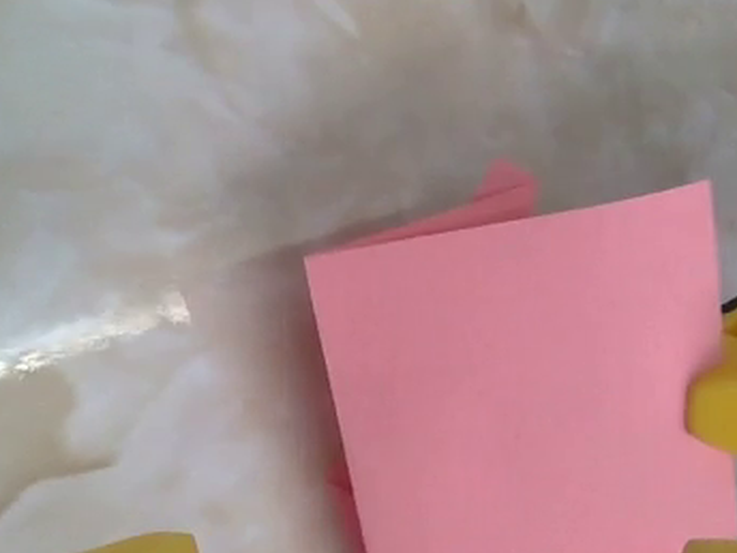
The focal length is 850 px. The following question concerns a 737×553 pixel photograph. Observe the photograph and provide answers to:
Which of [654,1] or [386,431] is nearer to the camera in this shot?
[386,431]

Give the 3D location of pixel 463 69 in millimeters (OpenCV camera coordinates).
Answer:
(31, -68, 274)

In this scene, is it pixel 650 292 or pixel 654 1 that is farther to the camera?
pixel 654 1

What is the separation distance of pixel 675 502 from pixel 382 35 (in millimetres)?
154

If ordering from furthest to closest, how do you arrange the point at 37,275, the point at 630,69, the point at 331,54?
the point at 630,69
the point at 331,54
the point at 37,275

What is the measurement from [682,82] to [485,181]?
155mm

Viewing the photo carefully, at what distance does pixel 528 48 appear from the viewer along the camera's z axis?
299 millimetres

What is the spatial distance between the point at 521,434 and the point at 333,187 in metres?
0.087

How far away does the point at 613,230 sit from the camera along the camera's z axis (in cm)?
18.2

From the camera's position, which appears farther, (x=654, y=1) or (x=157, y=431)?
(x=654, y=1)

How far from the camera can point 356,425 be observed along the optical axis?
18.5 centimetres

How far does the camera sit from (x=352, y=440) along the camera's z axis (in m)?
0.185

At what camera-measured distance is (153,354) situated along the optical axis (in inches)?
7.63

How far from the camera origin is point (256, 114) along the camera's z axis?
8.61 inches

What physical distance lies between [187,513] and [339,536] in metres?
0.045

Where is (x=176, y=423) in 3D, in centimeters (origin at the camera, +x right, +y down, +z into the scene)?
(-4.3, 3.3, 19.6)

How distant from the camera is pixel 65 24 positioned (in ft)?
0.618

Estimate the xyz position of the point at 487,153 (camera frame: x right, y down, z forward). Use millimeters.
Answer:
(40, -41, 278)

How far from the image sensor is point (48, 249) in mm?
181

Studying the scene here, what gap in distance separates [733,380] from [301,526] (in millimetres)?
111

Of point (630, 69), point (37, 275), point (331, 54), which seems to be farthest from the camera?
point (630, 69)

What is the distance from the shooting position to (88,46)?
0.627 feet

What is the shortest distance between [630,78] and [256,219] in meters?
0.201
